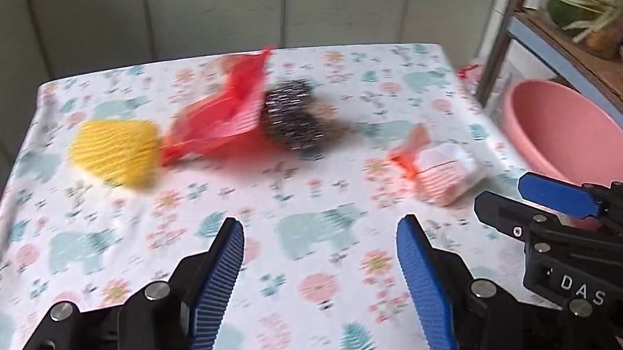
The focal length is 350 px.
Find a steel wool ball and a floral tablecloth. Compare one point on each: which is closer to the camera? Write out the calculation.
Steel wool ball: at (292, 113), depth ~ 27.2 cm
Floral tablecloth: at (303, 295), depth ~ 20.3 cm
Comparison: 20.3 < 27.2
Answer: floral tablecloth
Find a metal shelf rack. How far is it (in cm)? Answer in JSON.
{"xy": [600, 60], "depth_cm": 46.2}
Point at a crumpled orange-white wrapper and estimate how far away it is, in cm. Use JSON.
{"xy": [441, 169], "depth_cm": 24.8}
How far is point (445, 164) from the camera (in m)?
0.25
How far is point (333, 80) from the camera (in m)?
0.38
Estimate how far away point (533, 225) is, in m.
0.14
